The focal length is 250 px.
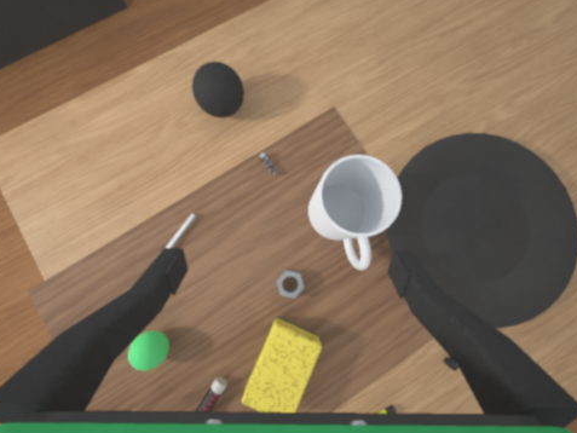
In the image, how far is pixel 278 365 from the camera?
0.28m

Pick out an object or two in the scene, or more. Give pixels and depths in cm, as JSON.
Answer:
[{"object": "bolt", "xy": [267, 162], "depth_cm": 34.3}, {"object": "ball", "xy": [148, 350], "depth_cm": 28.2}, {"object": "plate", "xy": [488, 225], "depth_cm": 34.0}, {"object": "sponge", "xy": [282, 368], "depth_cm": 28.5}, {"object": "mug", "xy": [356, 203], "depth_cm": 34.2}, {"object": "nut", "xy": [289, 292], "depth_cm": 31.8}]

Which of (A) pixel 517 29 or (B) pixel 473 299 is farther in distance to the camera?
(A) pixel 517 29

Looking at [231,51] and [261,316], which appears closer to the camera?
[261,316]

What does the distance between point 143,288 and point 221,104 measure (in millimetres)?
274

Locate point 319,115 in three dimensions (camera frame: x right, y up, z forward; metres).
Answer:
(0.047, 0.149, 0.362)

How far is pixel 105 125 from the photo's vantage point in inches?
14.15

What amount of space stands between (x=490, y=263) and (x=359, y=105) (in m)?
0.29

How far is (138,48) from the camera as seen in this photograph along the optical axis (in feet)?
3.40

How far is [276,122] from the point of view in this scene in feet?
1.19

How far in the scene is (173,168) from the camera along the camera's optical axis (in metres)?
0.35

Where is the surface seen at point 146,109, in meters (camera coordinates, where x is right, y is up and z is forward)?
(-0.206, 0.156, 0.363)

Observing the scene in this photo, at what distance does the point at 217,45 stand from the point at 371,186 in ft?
1.04

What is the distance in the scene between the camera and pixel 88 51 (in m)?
1.03

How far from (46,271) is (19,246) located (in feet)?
2.97

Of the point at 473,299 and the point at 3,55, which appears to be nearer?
the point at 473,299

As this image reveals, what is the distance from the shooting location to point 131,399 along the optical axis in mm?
312

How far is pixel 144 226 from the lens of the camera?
34.0 cm
